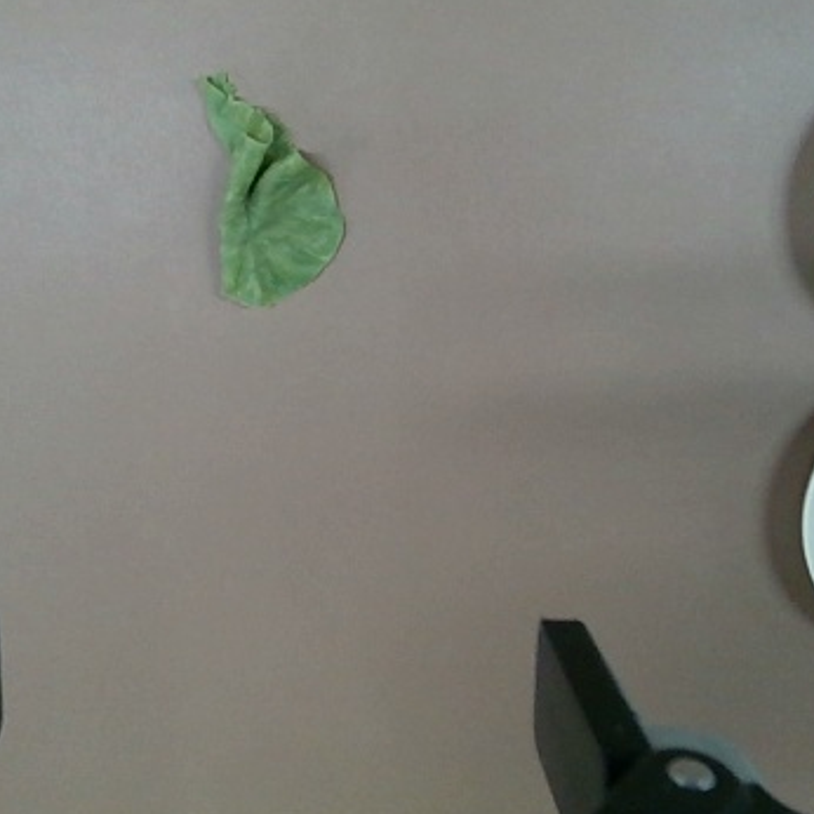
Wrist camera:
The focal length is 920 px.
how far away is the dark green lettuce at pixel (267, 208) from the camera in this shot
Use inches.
22.8 inches.

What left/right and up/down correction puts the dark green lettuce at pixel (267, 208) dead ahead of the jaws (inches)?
Left: 1.1 inches, then up: 3.8 inches.

